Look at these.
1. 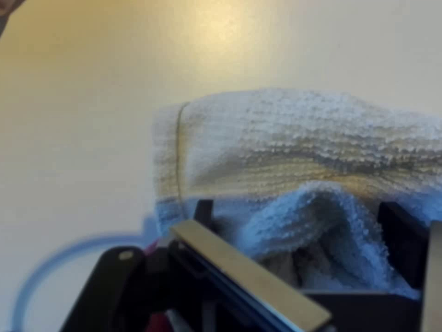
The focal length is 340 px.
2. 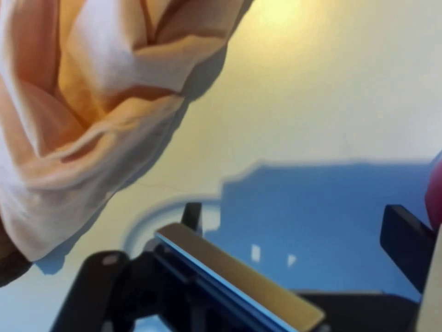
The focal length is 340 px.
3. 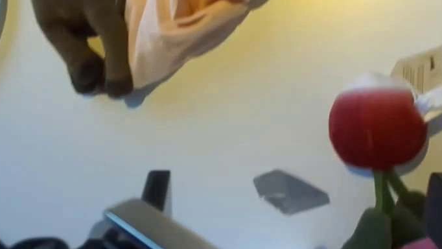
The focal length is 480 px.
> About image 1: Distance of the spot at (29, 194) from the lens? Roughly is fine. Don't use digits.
Twenty centimetres
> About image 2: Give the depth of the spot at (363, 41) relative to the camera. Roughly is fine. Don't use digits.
Seventeen centimetres
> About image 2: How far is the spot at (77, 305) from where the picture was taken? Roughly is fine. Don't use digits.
Eight centimetres
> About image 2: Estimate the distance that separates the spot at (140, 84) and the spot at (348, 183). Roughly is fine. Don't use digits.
Twelve centimetres
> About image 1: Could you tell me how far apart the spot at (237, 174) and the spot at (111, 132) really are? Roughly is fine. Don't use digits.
Eight centimetres
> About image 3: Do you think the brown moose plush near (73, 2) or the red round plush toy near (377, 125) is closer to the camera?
The red round plush toy
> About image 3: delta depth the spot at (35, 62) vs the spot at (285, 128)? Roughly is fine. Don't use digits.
Nine centimetres
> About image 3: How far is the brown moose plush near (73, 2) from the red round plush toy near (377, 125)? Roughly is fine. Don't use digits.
Thirty-one centimetres
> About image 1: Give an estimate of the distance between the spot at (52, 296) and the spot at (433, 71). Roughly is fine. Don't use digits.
Twenty-five centimetres
